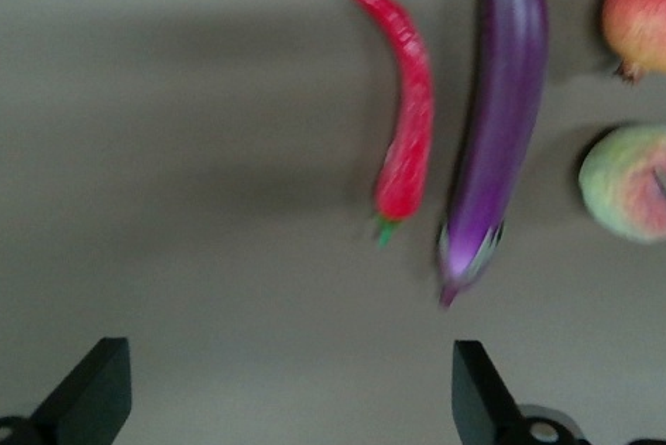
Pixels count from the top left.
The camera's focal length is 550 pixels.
Drawing a vertical divider line midway between the peach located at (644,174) and the red chili pepper located at (402,174), which side of it is the peach on, right or left?
Right.
Which way would a fan aimed from the eggplant at the peach push the air, right or left as seen by the camera?
Right.
To grab the eggplant, should the gripper head right or left in the camera's view?
Right.
